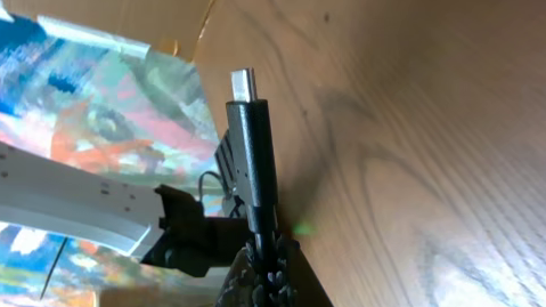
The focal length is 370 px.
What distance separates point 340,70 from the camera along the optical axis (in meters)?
0.426

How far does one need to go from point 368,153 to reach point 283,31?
0.861 feet

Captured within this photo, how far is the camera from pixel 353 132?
39.5cm

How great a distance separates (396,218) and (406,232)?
1.6cm

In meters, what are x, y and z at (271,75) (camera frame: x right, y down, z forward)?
(-0.002, -0.117, 0.553)

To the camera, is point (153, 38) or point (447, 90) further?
point (153, 38)

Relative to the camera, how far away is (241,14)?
68.3 cm

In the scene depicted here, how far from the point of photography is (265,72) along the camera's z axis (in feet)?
1.887

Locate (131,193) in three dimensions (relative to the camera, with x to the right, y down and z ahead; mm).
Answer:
(-143, 40, 371)

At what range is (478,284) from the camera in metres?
0.270

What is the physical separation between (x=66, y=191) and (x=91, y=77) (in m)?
0.637

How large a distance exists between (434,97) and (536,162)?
9.5 cm

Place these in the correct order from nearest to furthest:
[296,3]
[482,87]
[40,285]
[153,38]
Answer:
1. [482,87]
2. [296,3]
3. [153,38]
4. [40,285]

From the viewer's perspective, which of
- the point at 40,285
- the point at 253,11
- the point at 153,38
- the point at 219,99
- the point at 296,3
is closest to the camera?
the point at 296,3

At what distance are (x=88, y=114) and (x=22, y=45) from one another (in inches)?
8.66

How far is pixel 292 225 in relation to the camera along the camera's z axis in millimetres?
463

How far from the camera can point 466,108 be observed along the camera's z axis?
293 mm

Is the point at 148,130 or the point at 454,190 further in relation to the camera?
the point at 148,130

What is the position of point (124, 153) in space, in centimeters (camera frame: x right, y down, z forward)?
(-42.4, -0.1, 104.3)

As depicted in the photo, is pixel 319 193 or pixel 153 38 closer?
pixel 319 193

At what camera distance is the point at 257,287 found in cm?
7.4

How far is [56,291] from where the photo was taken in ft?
4.308

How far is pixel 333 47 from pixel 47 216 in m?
0.347
